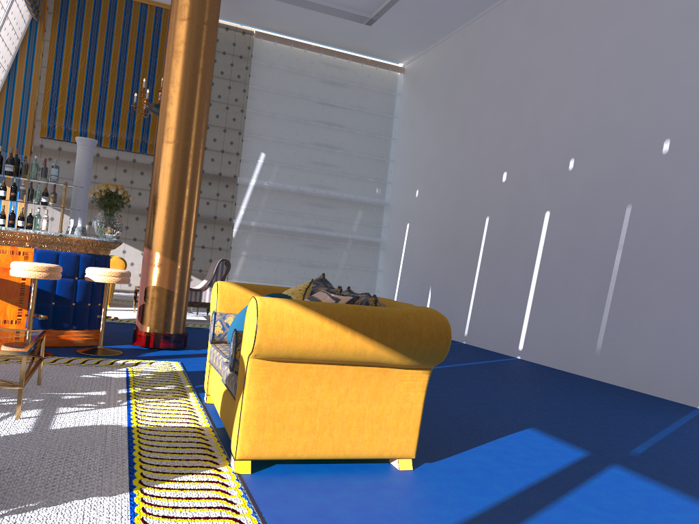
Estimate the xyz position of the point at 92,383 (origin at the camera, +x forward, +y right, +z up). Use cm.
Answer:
(429, -191, -82)

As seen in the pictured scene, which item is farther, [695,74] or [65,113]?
[65,113]

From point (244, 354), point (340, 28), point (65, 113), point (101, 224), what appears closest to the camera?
point (244, 354)

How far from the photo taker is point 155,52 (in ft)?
38.9

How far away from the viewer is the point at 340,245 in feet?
43.9

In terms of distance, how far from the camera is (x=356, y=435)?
9.86ft

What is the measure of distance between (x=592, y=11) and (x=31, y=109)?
972cm

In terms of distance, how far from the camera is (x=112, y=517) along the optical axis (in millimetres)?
2204

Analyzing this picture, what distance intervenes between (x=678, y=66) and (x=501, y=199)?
341cm

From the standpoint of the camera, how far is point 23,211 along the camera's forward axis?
21.8 ft

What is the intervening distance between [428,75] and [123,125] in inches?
243

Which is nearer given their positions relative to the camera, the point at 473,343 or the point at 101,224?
the point at 101,224

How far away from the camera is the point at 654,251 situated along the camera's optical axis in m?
6.79

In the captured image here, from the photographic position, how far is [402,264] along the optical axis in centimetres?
1284

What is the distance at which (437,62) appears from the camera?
12.3 meters

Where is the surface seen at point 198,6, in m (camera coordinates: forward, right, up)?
(6.18, -1.67, 2.68)

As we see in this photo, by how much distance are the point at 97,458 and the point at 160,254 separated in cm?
359

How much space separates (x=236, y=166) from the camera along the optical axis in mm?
12639

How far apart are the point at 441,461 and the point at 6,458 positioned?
7.00 feet

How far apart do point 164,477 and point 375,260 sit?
1115 centimetres

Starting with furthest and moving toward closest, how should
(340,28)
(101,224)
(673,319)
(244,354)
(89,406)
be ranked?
(340,28) > (673,319) > (101,224) > (89,406) > (244,354)

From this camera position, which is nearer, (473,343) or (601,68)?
(601,68)

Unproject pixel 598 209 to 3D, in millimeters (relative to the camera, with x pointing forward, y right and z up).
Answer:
(7653, 2988, 750)
